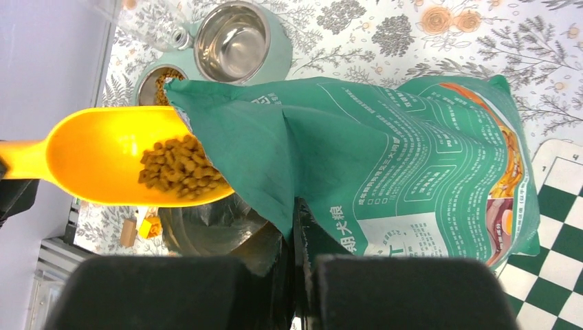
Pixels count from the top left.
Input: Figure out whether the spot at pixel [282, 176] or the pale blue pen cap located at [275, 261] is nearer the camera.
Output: not in frame
Input: Which lies at the greater depth: the bag located at [412, 157] or the spot at pixel [452, 284]?
Output: the bag located at [412, 157]
